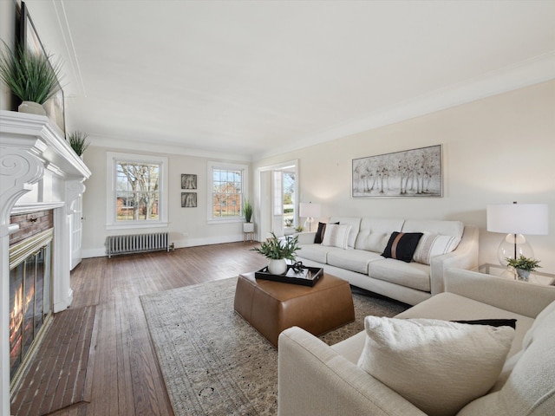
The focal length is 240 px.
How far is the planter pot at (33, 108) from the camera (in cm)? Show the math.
Edges: (18, 107), (46, 112)
True size ≈ 15.7 cm
Size in the image = sqrt((46 - 18)^2 + (112 - 107)^2) = 28 px
Depth = focal length * true size / size in the image = 240 * 15.7 / 28 = 134.6 cm
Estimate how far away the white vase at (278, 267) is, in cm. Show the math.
Edges: (267, 267), (287, 267)
True size ≈ 19.5 cm
Size in the image = 287 - 267 = 20 px
Depth = focal length * true size / size in the image = 240 * 19.5 / 20 = 234.0 cm
